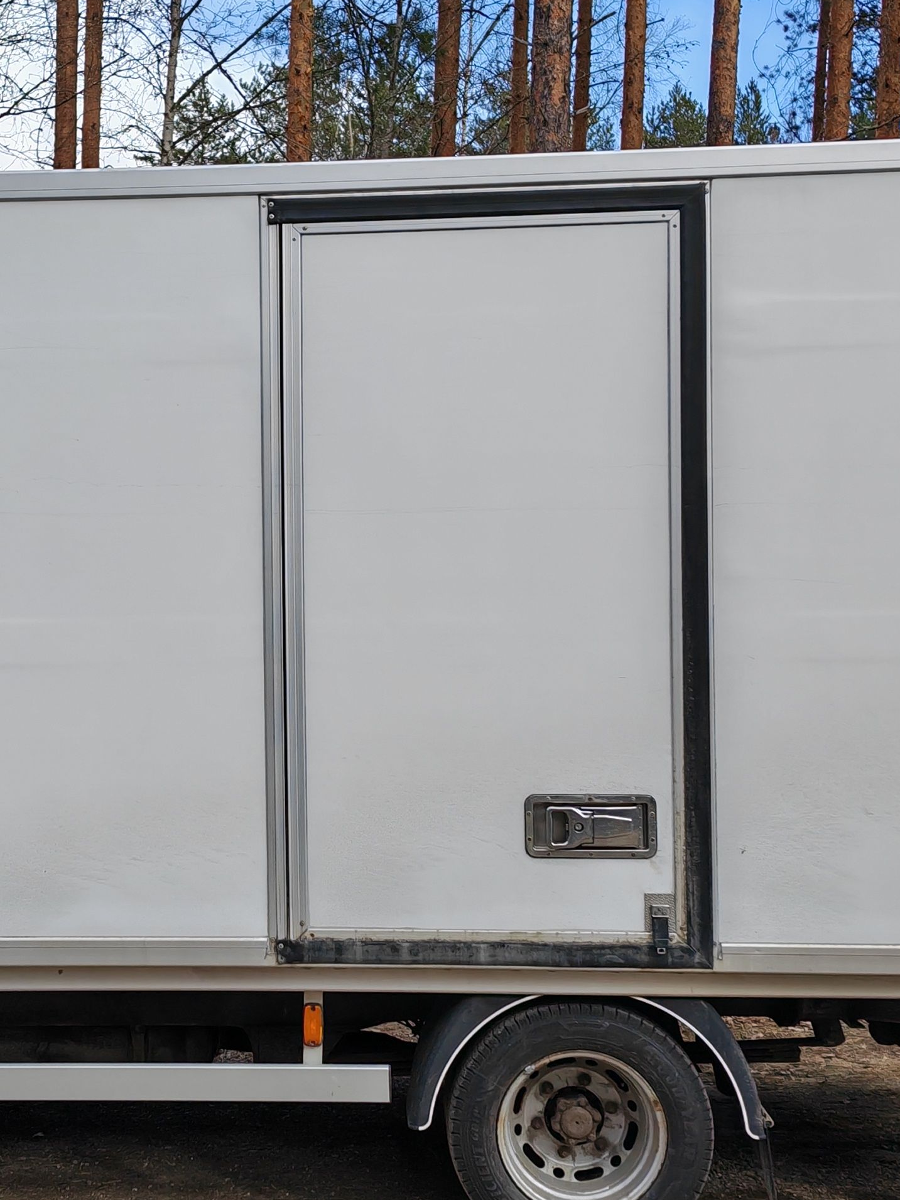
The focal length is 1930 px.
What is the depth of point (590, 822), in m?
4.897
